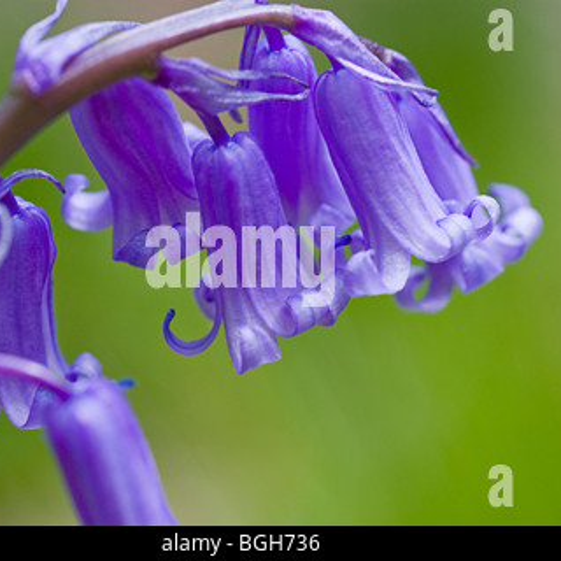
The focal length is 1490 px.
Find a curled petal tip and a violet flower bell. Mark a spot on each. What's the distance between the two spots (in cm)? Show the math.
Curled petal tip: pixel (191, 344), depth ≈ 10.0 cm
Violet flower bell: pixel (454, 197), depth ≈ 10.8 cm
Difference in the image plane ≈ 2.1 cm
Depth difference = 10.8 - 10.0 = 0.8 cm
Distance = √(difference in the image plane² + depth difference²) = √(2.1² + 0.8²) = 2.2 cm
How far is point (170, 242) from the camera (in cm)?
9.9
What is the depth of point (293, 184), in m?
0.10
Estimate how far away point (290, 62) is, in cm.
9.8
